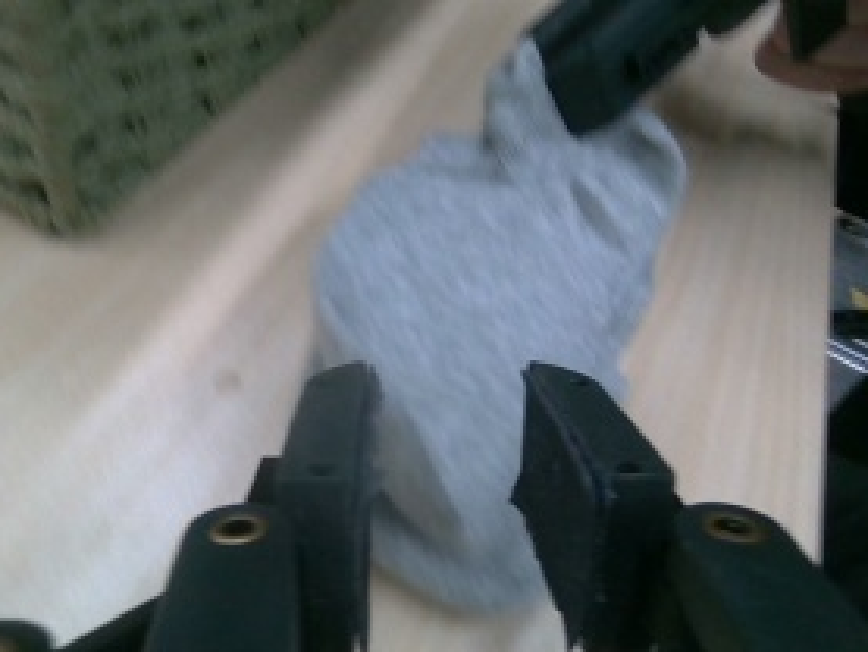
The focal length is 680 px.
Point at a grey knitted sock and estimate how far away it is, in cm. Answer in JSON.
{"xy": [487, 261], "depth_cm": 15.8}
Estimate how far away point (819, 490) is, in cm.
18.5
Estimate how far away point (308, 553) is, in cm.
7.2
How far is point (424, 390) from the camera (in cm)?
12.7
